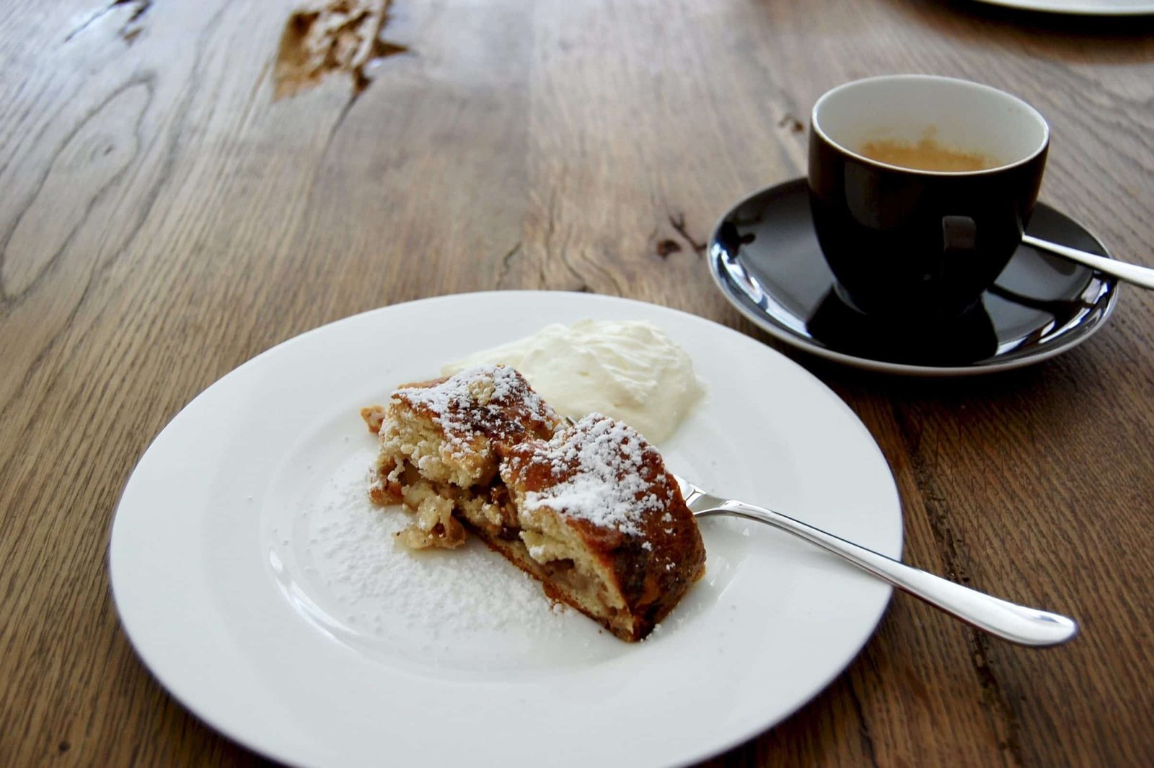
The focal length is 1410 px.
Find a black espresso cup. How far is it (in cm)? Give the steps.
Pixel: (922, 190)
Edge pixels: (874, 313), (963, 80)
Apparent size = sqrt((963 - 874)**2 + (313 - 80)**2) = 249 px
Actual size ~ 8.7 cm
Depth = focal length * actual size / apparent size = 1410 * 8.7 / 249 = 49.3 cm
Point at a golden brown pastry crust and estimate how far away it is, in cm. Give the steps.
Pixel: (539, 494)
Edge pixels: (368, 408), (696, 579)
Apparent size = sqrt((696 - 368)**2 + (579 - 408)**2) = 370 px
Actual size ~ 10.9 cm
Depth = focal length * actual size / apparent size = 1410 * 10.9 / 370 = 41.5 cm
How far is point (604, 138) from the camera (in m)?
0.670
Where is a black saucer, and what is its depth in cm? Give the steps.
Pixel: (842, 334)
Edge pixels: (711, 271), (1102, 320)
Apparent size = sqrt((1102 - 711)**2 + (320 - 271)**2) = 394 px
Actual size ~ 14.1 cm
Depth = focal length * actual size / apparent size = 1410 * 14.1 / 394 = 50.5 cm
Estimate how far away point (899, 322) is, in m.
0.501
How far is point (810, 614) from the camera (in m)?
0.380
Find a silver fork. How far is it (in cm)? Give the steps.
Pixel: (905, 575)
Edge pixels: (676, 478), (1071, 638)
Apparent size = sqrt((1071 - 676)**2 + (638 - 478)**2) = 426 px
Actual size ~ 11.4 cm
Depth = focal length * actual size / apparent size = 1410 * 11.4 / 426 = 37.7 cm
